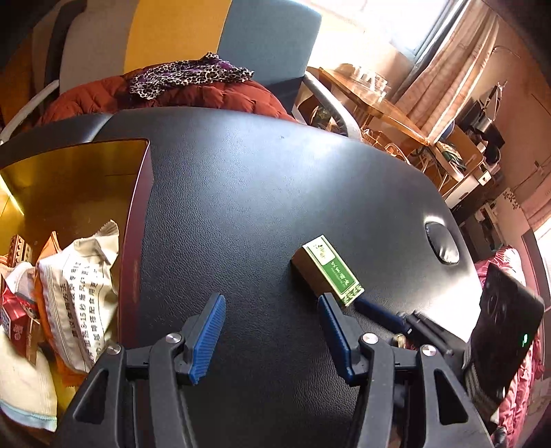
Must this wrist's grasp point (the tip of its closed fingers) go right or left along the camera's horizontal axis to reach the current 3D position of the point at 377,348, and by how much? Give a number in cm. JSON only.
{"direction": "right", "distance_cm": 4.2}

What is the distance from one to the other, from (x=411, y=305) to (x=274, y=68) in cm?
89.8

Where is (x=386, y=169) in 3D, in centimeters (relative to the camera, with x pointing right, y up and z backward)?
(26.4, 16.4, -41.5)

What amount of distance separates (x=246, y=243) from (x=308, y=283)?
7.4 cm

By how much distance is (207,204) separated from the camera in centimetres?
22.0

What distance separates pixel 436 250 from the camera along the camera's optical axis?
13.31 inches

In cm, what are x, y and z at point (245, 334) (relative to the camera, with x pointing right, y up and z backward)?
(-2.2, -7.9, -16.6)

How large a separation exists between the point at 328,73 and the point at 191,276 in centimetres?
113.2

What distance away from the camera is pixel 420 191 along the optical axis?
0.442m

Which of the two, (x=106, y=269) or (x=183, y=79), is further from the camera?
(x=183, y=79)

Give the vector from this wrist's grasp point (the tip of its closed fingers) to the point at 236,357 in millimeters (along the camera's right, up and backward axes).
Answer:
(-28, -60, -23)

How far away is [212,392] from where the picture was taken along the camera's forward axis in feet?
0.434

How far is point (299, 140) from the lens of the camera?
346 mm

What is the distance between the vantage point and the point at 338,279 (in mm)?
185

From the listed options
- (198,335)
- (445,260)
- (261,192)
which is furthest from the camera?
(445,260)

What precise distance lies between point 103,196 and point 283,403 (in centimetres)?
27.3

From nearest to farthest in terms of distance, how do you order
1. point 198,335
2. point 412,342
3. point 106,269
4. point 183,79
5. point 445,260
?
1. point 198,335
2. point 106,269
3. point 412,342
4. point 445,260
5. point 183,79

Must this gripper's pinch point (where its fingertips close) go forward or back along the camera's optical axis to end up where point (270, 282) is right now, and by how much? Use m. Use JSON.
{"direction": "forward", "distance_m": 0.068}

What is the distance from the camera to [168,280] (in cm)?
16.7

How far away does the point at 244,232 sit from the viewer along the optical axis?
217 mm

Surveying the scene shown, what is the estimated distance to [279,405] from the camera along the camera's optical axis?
140mm

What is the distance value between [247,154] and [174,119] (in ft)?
0.485

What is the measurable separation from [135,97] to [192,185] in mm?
459

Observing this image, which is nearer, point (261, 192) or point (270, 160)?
point (261, 192)

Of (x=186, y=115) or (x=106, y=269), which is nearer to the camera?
(x=106, y=269)

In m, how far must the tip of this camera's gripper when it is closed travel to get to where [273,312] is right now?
0.061

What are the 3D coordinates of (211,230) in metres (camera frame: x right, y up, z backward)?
(-0.060, 0.011, -0.206)
